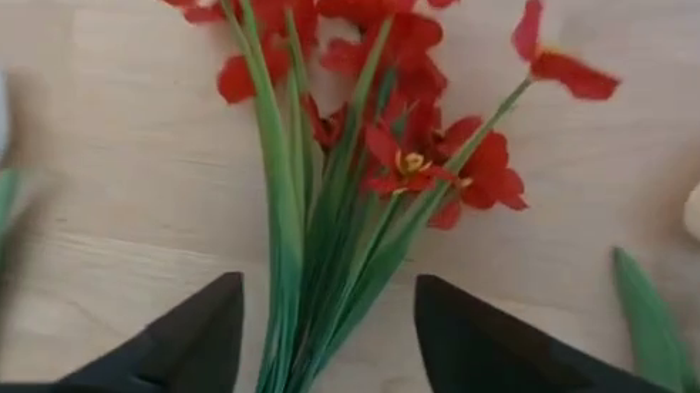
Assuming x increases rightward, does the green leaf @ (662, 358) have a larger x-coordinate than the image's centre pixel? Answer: yes
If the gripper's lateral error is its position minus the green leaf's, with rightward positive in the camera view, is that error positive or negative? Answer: negative
